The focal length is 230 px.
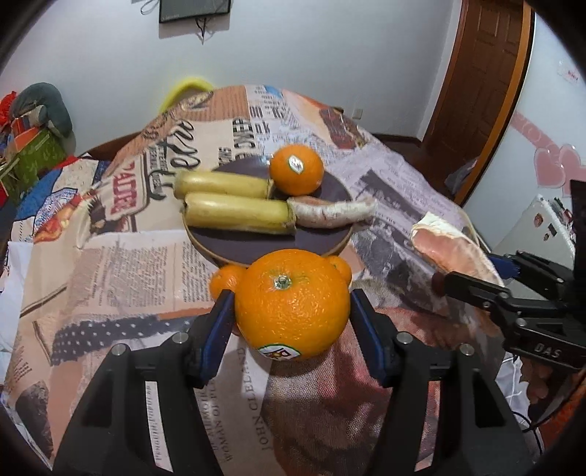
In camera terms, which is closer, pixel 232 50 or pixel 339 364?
pixel 339 364

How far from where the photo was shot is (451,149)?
5.272 feet

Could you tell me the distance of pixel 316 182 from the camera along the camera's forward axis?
0.850 feet

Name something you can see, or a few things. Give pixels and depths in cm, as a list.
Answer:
- plate [264,245]: 22.1 cm
- desk [109,278]: 16.0 cm

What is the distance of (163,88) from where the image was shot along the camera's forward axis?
3.164 feet

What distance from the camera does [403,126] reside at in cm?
184.0

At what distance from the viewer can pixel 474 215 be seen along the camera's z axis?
41.37 inches

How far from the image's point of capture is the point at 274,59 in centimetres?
108.5

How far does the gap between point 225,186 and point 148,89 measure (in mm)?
1345

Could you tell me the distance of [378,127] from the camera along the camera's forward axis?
5.848 ft

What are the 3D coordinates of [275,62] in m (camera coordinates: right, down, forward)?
(-0.120, -1.091, 1.108)

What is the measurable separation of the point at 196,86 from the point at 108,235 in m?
1.282

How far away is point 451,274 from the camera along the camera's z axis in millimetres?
126

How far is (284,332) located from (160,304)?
13.0 cm

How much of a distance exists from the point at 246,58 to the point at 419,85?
5.063 feet

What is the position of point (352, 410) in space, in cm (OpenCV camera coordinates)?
(4.0, 12.2, 11.9)

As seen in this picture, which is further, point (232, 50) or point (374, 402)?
point (232, 50)

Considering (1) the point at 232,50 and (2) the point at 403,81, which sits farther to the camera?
(2) the point at 403,81
